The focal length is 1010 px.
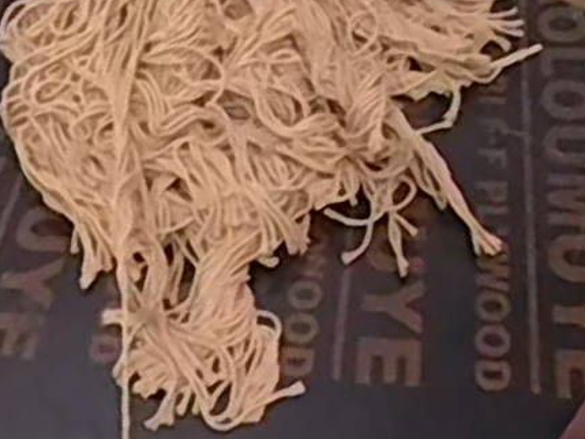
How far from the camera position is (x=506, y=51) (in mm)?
535

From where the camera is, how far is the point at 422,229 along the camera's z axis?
18.49 inches

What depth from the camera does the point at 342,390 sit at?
1.403 ft

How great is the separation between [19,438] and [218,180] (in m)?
0.14

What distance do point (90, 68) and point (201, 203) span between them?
0.09 metres

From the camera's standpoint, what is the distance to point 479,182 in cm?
48.4

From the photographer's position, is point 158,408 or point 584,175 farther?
point 584,175

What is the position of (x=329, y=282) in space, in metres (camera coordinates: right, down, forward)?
(0.017, 0.028, 0.456)

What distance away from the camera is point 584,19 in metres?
0.54

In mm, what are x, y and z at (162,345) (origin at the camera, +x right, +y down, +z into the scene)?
(-54, 53, 433)

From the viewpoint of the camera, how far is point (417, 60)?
519mm

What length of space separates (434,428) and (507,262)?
86mm

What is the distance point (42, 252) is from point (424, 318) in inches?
7.07

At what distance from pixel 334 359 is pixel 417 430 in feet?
0.15

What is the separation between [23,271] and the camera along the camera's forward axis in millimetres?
473

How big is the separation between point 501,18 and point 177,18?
0.576 ft

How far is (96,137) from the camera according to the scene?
18.41 inches

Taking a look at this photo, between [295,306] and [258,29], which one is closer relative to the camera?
[295,306]

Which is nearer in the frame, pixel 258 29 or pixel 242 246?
pixel 242 246

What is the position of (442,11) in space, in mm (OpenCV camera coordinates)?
(81, -112, 537)

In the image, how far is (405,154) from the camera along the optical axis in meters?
0.47
